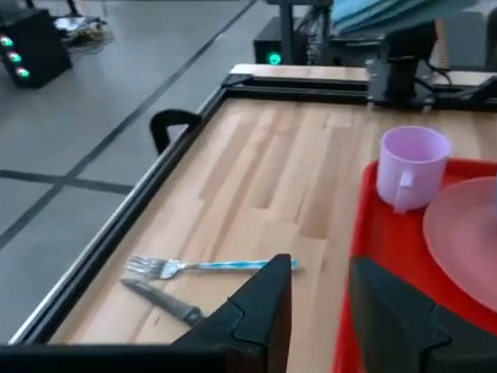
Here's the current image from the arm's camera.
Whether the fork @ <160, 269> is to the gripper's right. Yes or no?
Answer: No
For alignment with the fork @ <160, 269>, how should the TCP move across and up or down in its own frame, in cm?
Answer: Aligning the claw with the fork @ <160, 269> in the gripper's frame takes 17.7 centimetres left and 17.5 centimetres down.
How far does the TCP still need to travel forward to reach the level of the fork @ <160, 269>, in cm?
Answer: Something like 31.7 centimetres.
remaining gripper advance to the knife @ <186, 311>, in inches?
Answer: About 10.0 inches.
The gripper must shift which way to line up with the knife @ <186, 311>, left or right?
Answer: I'm going with left.
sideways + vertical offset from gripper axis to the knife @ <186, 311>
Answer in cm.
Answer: It's 12.9 centimetres left and 19.3 centimetres down in the gripper's frame.
